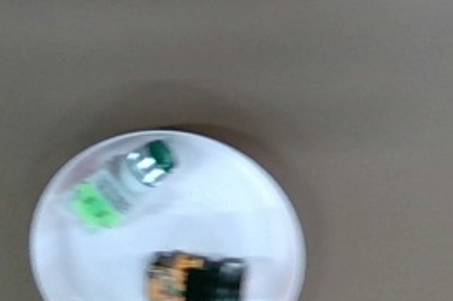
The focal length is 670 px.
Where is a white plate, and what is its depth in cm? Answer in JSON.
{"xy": [217, 207], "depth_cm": 46.5}
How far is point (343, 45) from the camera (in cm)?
43.9
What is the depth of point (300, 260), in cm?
46.0
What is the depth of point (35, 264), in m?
0.457
